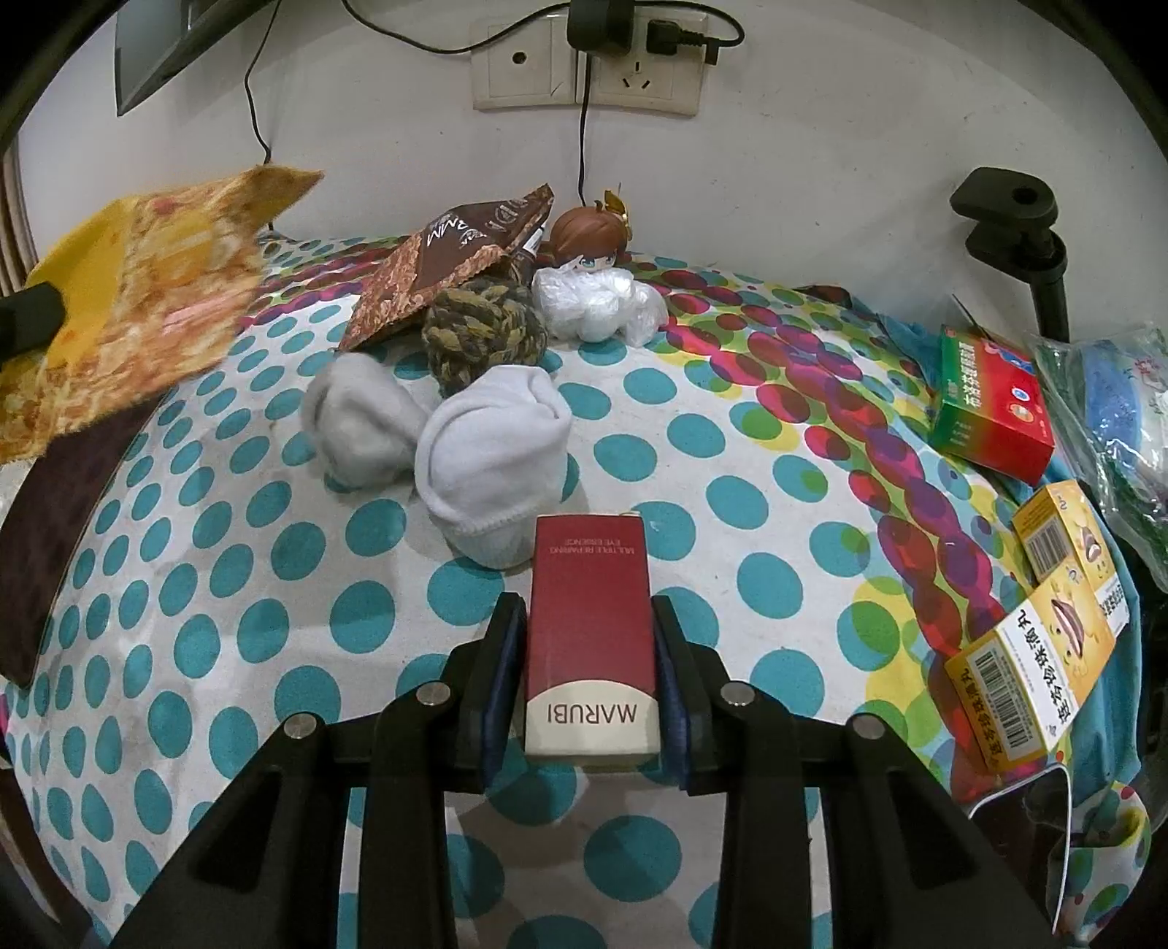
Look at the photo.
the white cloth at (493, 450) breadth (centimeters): 4.2
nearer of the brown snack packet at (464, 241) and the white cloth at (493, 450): white cloth
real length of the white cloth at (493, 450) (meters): 0.062
